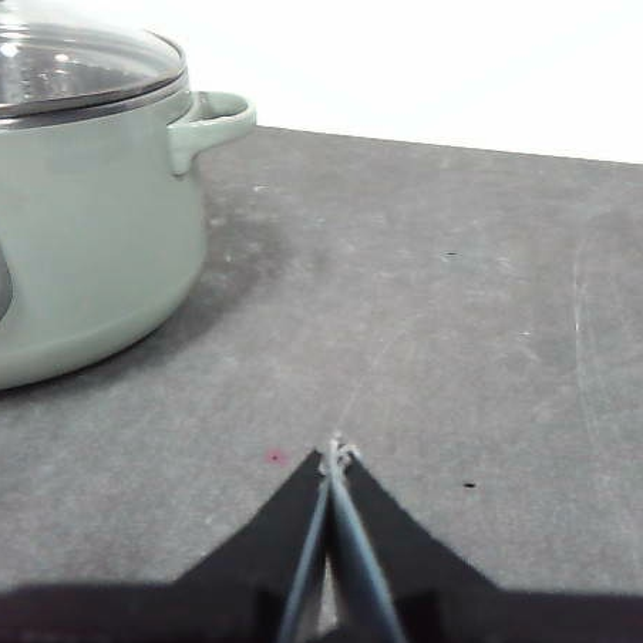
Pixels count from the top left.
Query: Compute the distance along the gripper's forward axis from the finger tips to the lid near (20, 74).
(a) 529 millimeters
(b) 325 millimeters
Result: b
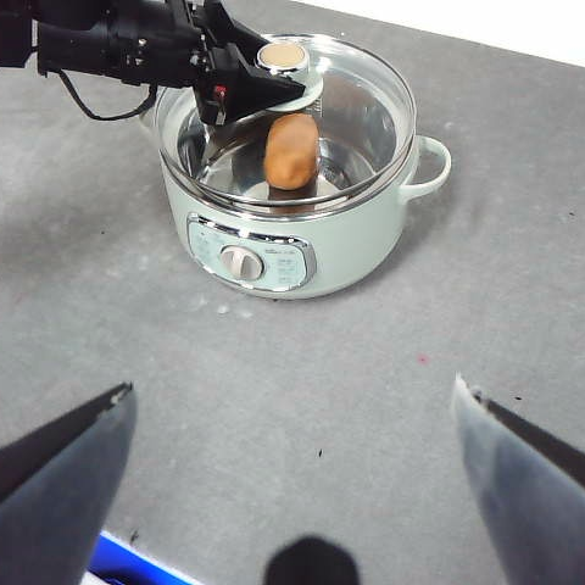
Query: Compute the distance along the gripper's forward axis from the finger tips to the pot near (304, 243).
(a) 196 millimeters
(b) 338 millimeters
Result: b
